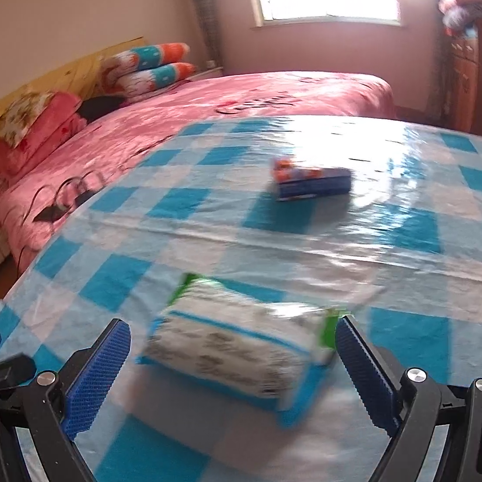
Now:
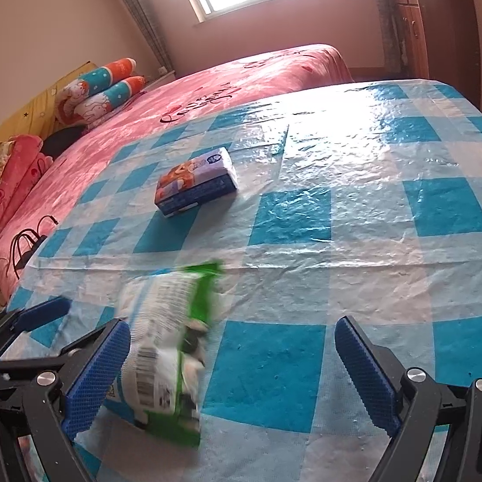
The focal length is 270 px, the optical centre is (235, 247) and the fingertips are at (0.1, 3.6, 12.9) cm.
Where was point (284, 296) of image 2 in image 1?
[416, 292]
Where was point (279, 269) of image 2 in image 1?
[409, 269]
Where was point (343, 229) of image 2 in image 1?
[450, 248]
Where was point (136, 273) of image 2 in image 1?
[250, 248]
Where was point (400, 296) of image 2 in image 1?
out of view
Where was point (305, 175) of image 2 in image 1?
[411, 196]
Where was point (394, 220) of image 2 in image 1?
out of view
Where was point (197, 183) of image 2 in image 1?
[324, 176]
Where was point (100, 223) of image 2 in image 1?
[181, 189]
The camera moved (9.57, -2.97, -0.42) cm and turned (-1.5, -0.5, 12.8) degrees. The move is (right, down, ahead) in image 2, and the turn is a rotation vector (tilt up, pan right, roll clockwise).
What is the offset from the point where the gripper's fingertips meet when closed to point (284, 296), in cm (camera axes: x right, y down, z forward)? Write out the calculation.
Same point in image 1: (416, 292)
Lens distortion: too large to triangulate
Depth ≈ 15.0 cm
Right of the camera = (x − centre x) × depth / focal length = (284 − 235) × 15.0 / 270 = 2.7 cm
Down from the camera = (y − centre y) × depth / focal length = (296 − 247) × 15.0 / 270 = 2.7 cm
From the fingertips = (right, down, depth) − fingertips = (2.7, 2.7, 15.0) − (0.1, 3.6, 12.9) = (2.6, -0.9, 2.1) cm
Between the fingers? no
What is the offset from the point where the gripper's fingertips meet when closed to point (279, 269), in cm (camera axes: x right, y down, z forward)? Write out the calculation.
Same point in image 1: (409, 269)
Lens distortion: too large to triangulate
Depth ≈ 16.3 cm
Right of the camera = (x − centre x) × depth / focal length = (279 − 235) × 16.3 / 270 = 2.7 cm
Down from the camera = (y − centre y) × depth / focal length = (269 − 247) × 16.3 / 270 = 1.3 cm
From the fingertips = (right, down, depth) − fingertips = (2.7, 1.3, 16.3) − (0.1, 3.6, 12.9) = (2.6, -2.3, 3.4) cm
Between the fingers? no
